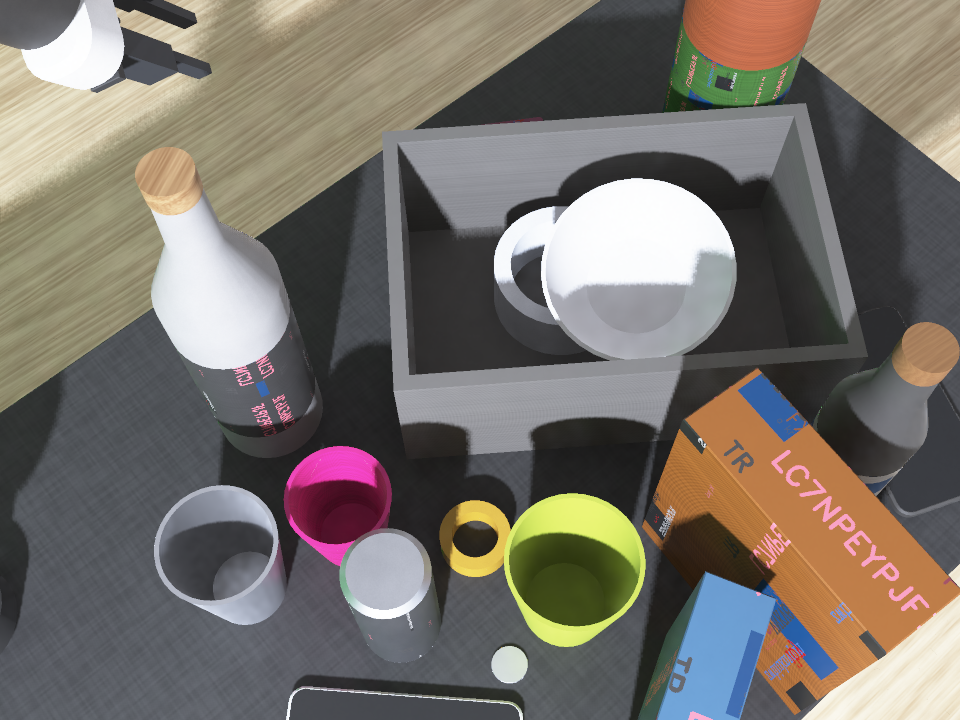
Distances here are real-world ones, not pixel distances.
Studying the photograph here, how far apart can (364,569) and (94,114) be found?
1.28 metres

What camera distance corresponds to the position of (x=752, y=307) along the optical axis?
0.87 metres

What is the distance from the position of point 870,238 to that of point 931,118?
915 millimetres

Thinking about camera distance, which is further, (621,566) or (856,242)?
(856,242)

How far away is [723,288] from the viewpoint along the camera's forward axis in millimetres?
780

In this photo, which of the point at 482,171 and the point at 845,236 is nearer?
the point at 482,171

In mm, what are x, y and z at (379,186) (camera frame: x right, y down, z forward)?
(-81, -140, 928)

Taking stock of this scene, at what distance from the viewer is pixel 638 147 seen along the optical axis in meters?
0.83

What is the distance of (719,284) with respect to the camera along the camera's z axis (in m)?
0.79

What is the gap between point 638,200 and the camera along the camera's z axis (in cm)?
80.5

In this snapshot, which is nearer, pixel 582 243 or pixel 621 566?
pixel 621 566

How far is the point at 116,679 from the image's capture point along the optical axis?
2.494 feet

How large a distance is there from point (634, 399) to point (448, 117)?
330mm

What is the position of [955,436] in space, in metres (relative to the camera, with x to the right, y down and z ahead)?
(0.340, 0.055, 0.819)

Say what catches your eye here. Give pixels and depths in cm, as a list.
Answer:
- box (792, 539): 59.5 cm

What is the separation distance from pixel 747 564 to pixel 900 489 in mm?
198

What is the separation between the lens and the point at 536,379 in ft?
2.36

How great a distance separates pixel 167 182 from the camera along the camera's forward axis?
569 millimetres
